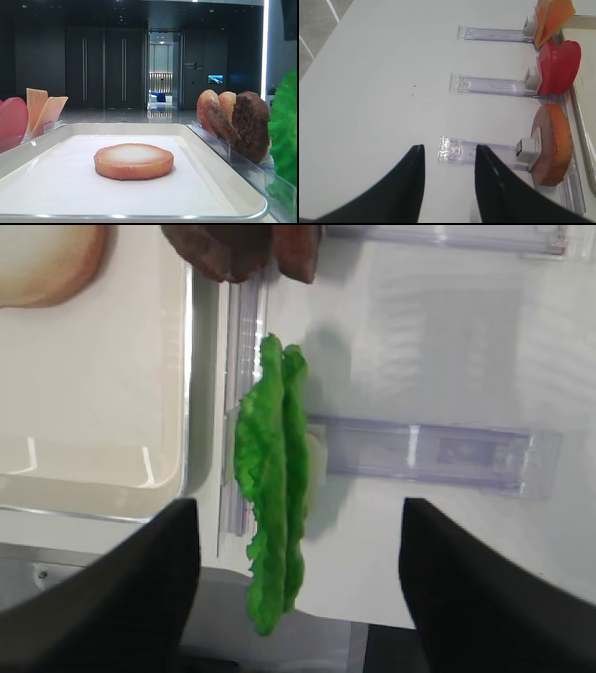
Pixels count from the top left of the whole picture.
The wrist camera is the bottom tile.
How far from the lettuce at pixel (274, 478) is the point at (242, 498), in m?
Around 0.133 m.
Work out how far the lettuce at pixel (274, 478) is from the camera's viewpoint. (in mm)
Around 144 mm.
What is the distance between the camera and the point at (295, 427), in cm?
Around 17.5 cm.
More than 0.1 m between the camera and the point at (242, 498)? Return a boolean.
True
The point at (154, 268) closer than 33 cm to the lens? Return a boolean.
True
